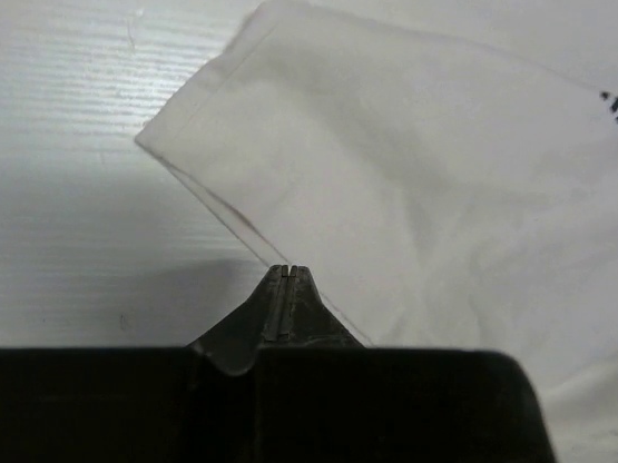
In this photo, of the spot at pixel (166, 195) and the spot at pixel (471, 222), the one closer to the camera is the spot at pixel (166, 195).
From where the picture was taken, the spot at pixel (223, 327) is about 91 mm away.
The depth of the spot at pixel (176, 110) is 174 mm.
Relative to the camera, the spot at pixel (276, 336) sits at a depth of 86 mm.
The segment joining the spot at pixel (176, 110) and the spot at pixel (276, 336) has a length of 122 mm.
The vector from the spot at pixel (47, 287) to the spot at pixel (471, 222) has a length of 198 mm.
The distance from the camera to the spot at pixel (47, 287) is 169 mm.
